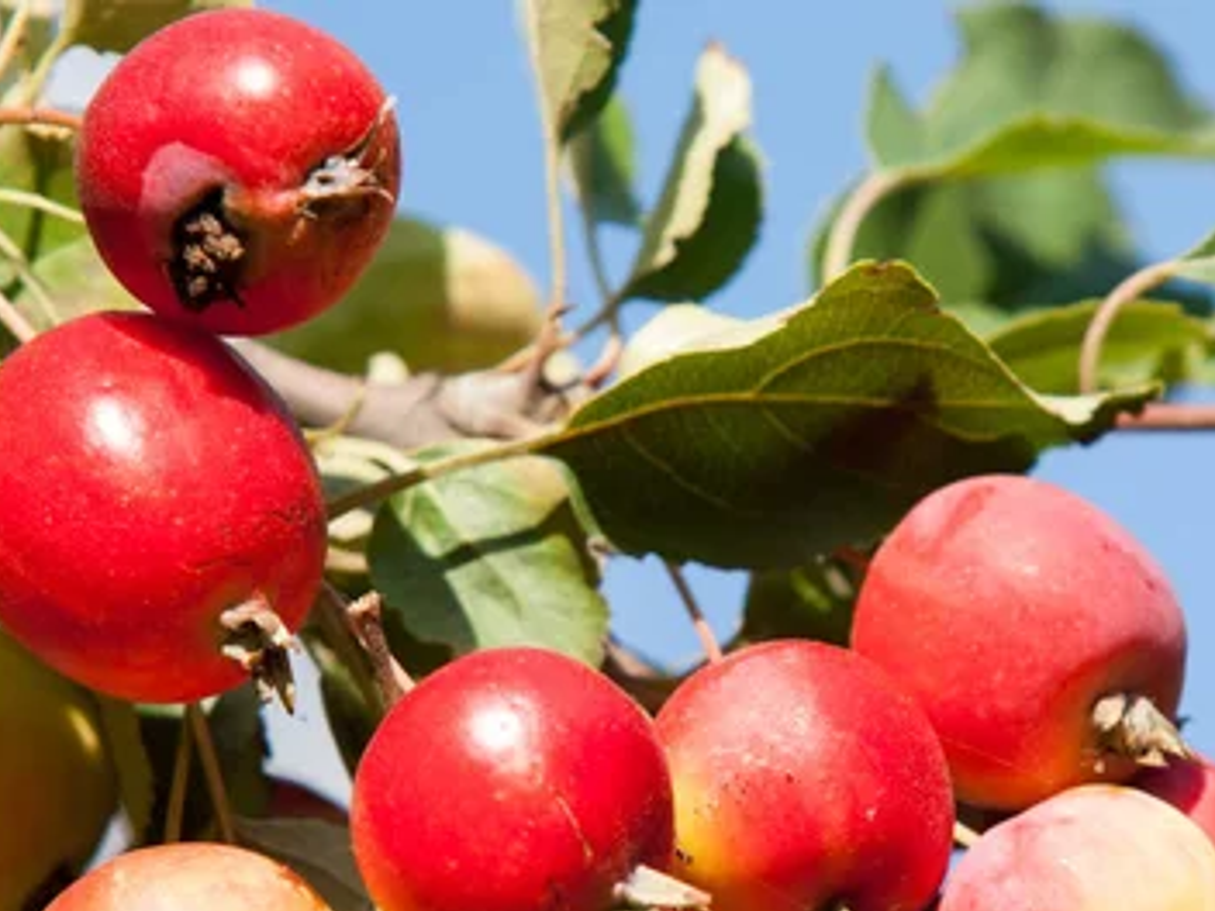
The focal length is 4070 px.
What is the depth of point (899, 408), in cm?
42.0
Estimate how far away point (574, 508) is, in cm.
43.1
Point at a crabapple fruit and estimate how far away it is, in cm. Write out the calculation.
Position in the image: (139, 508)
Endpoints: (29, 343), (281, 688)
Apparent size = √((281 − 29)² + (688 − 343)²) = 427 px
Real size ≈ 3.8 cm
Distance = focal length × real size / apparent size = 4070 × 3.8 / 427 = 36.2 cm
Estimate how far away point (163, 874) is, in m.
0.373
